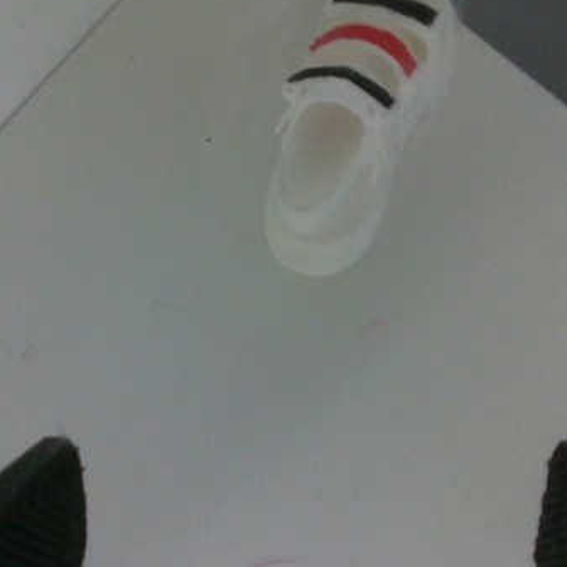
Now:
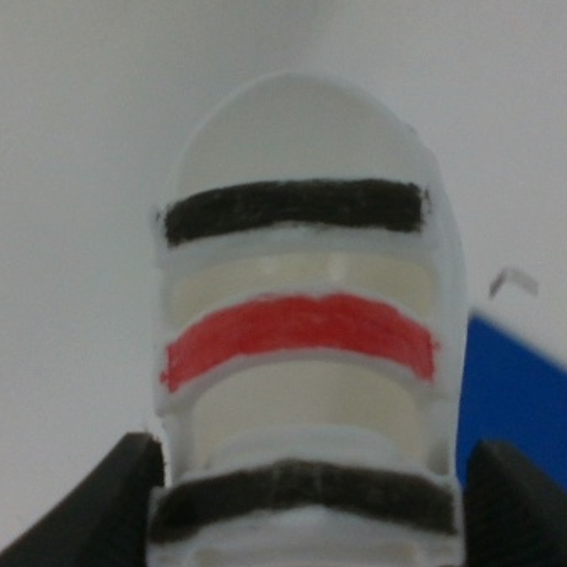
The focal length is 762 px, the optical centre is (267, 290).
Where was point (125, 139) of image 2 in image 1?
out of view
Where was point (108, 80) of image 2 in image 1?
out of view
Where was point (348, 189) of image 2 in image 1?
moved
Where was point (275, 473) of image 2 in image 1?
moved
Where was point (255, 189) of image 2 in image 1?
moved
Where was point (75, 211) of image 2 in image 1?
out of view
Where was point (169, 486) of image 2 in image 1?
on the gripper
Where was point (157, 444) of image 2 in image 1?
on the gripper
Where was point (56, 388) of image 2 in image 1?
out of view
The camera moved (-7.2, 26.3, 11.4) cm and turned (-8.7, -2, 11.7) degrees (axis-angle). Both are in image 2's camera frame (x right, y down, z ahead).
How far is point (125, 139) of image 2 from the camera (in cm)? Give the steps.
Match in image 1: out of view, so can't triangulate
Depth ≈ 25.8 cm
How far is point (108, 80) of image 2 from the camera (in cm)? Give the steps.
Match in image 1: out of view, so can't triangulate
Depth ≈ 25.9 cm
